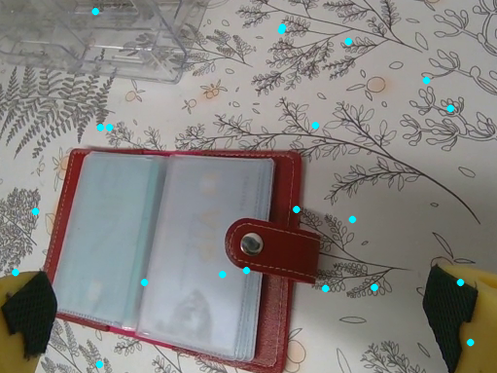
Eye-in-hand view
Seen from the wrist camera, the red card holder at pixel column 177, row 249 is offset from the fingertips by 3.1 cm to the left.
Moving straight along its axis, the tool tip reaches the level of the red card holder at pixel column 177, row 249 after 8.6 cm.
